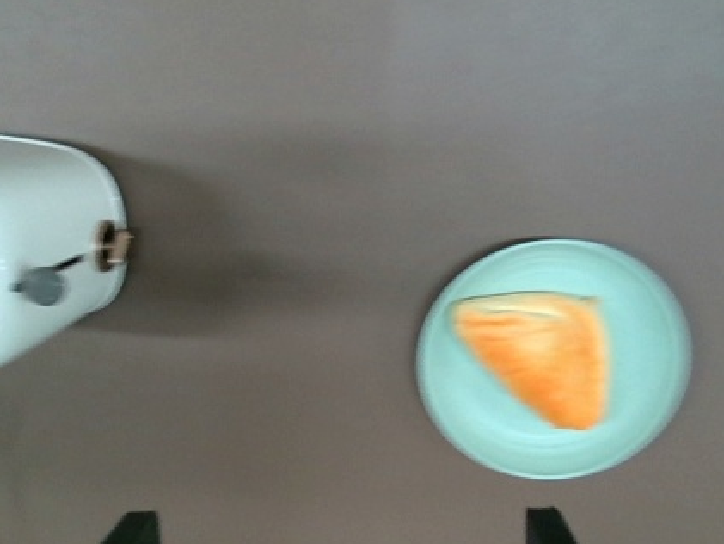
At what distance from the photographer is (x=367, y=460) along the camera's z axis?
56.5cm

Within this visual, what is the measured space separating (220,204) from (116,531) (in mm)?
405

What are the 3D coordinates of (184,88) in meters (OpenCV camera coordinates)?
(-0.131, -0.136, 0.499)

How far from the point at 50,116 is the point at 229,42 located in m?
0.152

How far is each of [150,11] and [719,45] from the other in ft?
1.325

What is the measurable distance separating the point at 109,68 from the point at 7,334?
0.214 metres

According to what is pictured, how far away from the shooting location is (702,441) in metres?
0.526

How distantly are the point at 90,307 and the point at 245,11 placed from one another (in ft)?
0.809

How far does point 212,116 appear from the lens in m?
0.502

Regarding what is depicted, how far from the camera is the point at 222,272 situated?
0.534 metres

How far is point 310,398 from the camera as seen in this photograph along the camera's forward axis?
555 mm

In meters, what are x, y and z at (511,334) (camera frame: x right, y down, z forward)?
(0.110, 0.046, 0.483)

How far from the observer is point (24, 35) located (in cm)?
50.2

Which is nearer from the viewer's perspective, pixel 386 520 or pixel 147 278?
pixel 147 278

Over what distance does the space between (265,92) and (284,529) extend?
37.7 cm

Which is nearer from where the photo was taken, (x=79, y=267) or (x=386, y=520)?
(x=79, y=267)

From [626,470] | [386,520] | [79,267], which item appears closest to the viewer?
[79,267]

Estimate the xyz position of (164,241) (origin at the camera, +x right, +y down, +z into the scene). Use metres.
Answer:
(-0.156, -0.024, 0.533)

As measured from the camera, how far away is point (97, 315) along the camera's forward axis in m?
0.558

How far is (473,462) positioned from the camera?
554 millimetres

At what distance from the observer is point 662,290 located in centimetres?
48.9

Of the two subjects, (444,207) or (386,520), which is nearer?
(444,207)

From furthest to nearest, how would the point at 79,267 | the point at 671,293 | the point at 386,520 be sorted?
the point at 386,520 → the point at 671,293 → the point at 79,267
